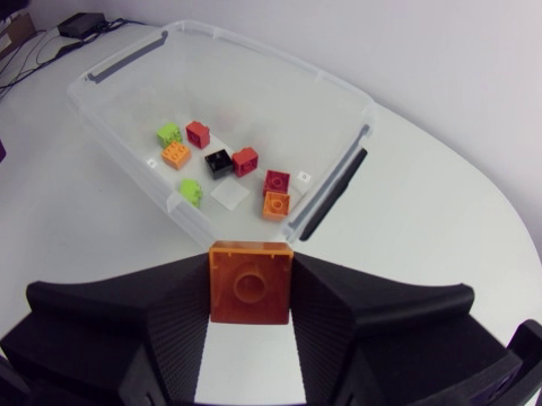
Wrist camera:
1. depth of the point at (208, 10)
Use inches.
19.6 in
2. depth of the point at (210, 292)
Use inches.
3.5 in
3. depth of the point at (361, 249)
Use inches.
13.1 in
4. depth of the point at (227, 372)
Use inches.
9.7 in
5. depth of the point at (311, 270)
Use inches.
2.8 in
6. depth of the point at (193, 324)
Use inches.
2.7 in
